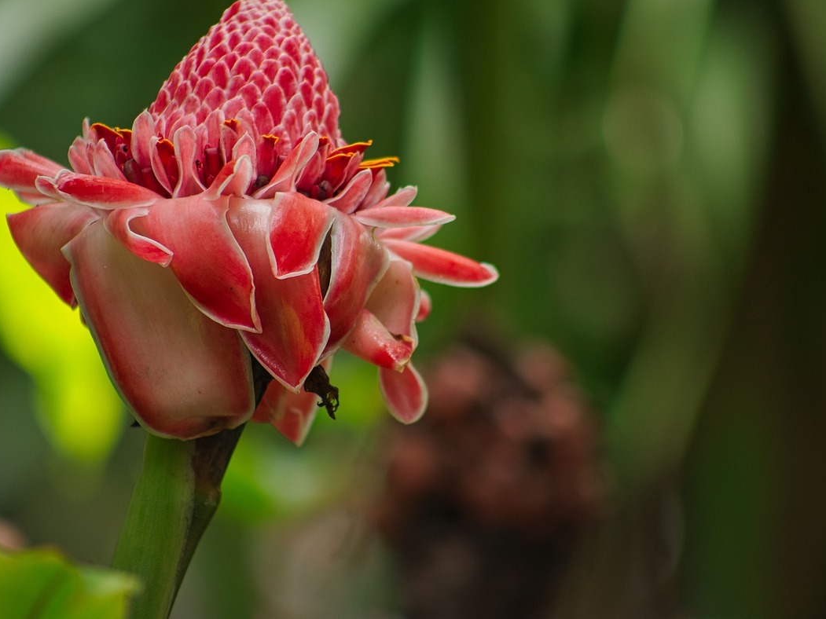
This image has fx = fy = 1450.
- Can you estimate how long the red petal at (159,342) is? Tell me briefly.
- Tip to tip, the red petal at (159,342) measures about 6.0 cm.
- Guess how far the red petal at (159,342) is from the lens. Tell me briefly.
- The z-distance from the camera to the red petal at (159,342) is 35.7 cm.
